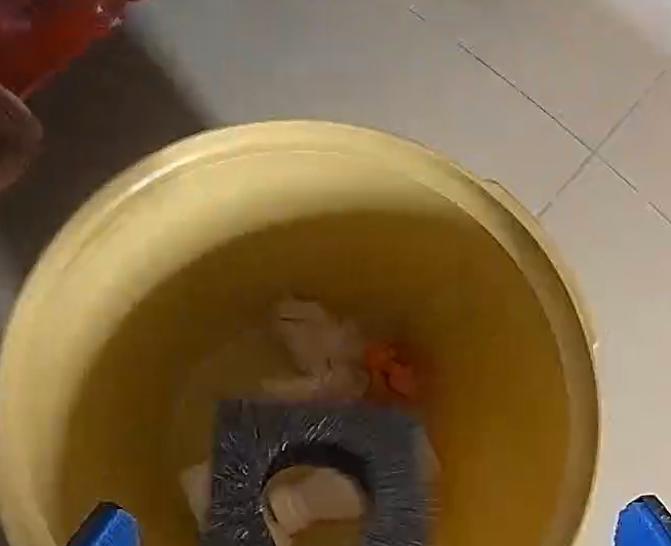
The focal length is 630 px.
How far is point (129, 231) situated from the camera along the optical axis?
31.4cm

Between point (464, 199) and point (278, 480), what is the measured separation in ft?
0.882

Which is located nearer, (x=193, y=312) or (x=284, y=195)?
(x=284, y=195)

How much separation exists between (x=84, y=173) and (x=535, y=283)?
469 millimetres

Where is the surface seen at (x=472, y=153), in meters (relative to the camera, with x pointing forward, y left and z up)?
(0.621, -0.137, 0.122)

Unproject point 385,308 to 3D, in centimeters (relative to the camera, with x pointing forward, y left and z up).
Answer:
(44.7, -3.5, -2.5)

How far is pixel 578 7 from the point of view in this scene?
70.9cm

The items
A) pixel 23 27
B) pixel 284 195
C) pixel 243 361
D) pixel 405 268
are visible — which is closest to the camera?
pixel 23 27

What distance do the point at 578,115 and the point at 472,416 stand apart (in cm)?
40.6

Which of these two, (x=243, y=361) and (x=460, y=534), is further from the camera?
(x=243, y=361)

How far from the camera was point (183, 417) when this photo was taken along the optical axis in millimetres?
467

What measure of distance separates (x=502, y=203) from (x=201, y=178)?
15.0cm

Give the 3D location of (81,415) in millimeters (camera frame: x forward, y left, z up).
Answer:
(335, 147, -79)

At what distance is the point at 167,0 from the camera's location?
0.672m

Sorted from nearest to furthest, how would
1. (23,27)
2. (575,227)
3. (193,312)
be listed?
(23,27), (193,312), (575,227)

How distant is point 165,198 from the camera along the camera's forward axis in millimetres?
315

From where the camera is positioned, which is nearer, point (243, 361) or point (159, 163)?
point (159, 163)

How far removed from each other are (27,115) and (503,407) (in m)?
0.318

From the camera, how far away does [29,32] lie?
0.941 feet

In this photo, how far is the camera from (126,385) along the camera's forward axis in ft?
1.311

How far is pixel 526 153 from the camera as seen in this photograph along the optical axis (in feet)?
2.054

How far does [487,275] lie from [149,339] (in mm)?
225

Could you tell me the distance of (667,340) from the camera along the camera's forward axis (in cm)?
56.6
